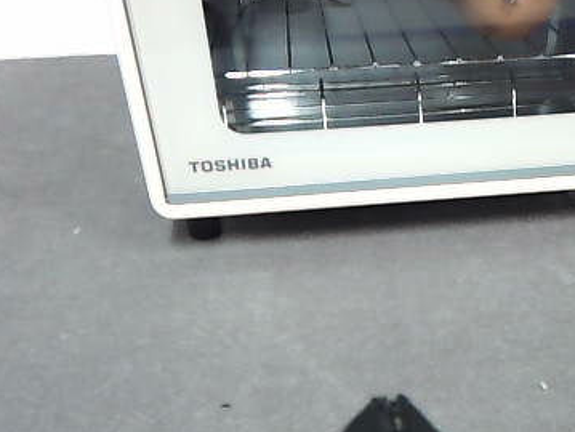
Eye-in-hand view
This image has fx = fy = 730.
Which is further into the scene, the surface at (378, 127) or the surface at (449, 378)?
The surface at (378, 127) is the more distant one.
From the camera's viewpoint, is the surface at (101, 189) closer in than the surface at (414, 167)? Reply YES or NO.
NO.
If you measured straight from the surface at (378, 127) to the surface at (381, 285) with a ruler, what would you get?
Looks like 81 millimeters.
